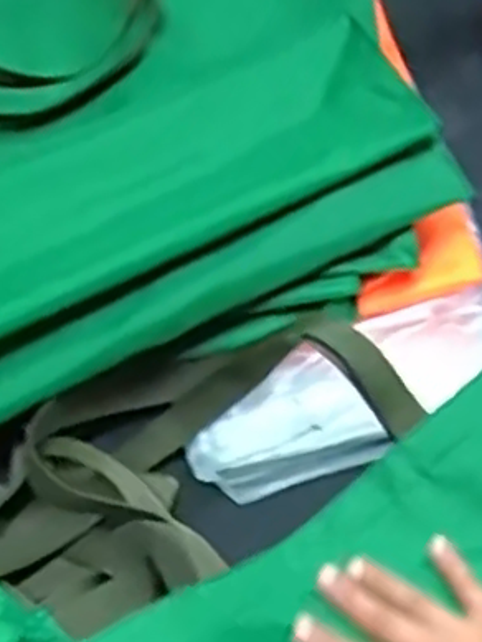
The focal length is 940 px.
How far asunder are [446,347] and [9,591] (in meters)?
0.297

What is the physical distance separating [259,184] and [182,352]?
11.8 centimetres

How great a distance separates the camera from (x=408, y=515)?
531 mm

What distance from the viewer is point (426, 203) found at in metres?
0.606

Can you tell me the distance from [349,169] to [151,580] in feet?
0.892

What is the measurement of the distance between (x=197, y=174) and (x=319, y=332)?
0.117m

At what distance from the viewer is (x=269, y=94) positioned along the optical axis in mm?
577

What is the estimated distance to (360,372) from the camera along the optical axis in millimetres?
539

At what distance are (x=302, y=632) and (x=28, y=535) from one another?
0.169m

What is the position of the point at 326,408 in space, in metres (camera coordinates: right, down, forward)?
(0.054, 0.056, 0.597)

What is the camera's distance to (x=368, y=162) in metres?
0.593

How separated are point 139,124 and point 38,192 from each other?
0.228ft

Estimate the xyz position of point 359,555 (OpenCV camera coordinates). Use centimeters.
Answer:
(6.7, 13.4, 52.5)

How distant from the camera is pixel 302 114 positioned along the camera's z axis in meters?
0.581

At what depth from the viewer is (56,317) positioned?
58.6cm

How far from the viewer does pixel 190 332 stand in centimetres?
60.9

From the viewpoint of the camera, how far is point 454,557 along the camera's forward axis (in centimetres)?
50.7

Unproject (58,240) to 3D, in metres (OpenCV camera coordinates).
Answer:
(-0.104, -0.045, 0.578)
